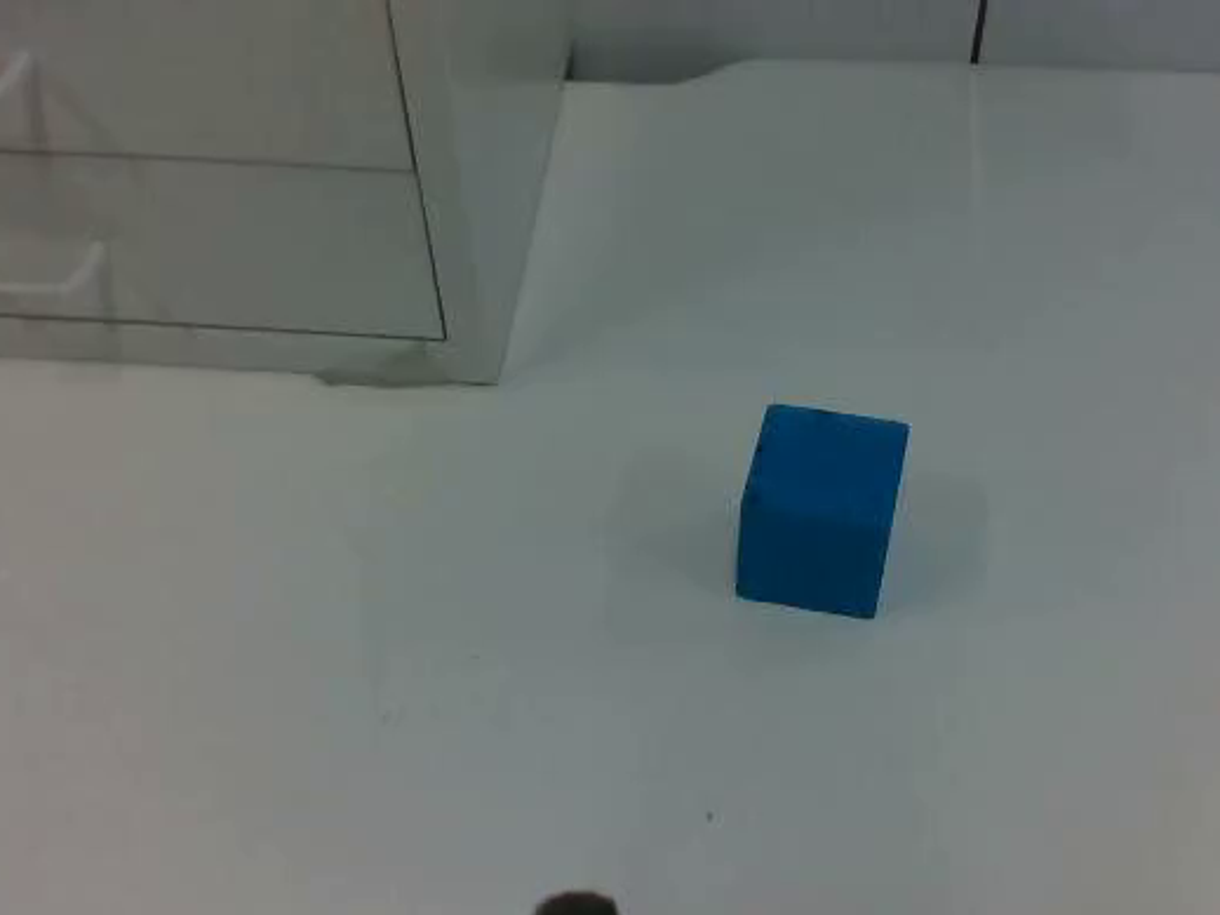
Input: Not the length, the width: how wide is the blue block at x=823, y=511 (mm)? Tell me briefly.
Output: Best guess: 49 mm.
